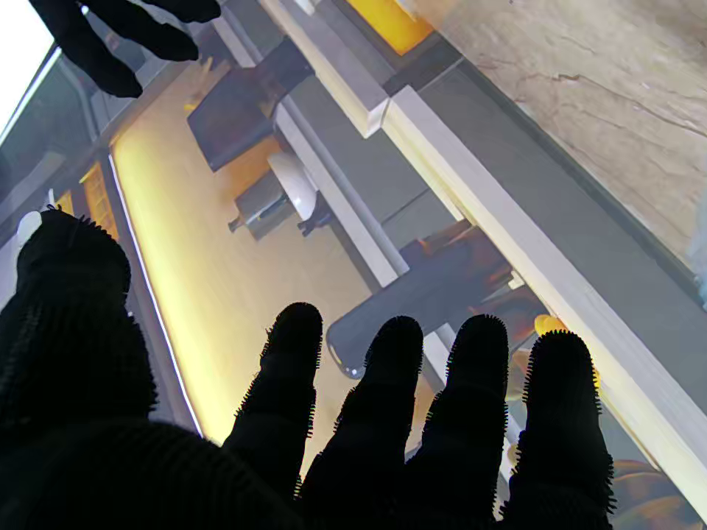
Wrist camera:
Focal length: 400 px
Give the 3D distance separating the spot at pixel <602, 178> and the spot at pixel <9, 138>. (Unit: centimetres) That's roughly 151.4 centimetres.
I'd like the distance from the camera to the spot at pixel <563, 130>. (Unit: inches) It's 18.5 inches away.
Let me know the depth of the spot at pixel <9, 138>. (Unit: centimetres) About 116.7 centimetres.
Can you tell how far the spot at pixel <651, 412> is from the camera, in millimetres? 414 millimetres.
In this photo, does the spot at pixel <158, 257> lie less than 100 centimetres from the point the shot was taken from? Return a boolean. true
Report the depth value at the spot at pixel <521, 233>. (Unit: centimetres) Depth: 50.7 centimetres.
